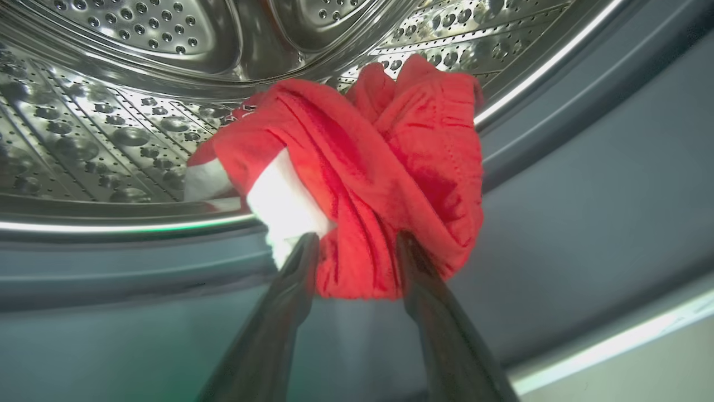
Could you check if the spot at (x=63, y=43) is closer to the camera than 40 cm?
Yes
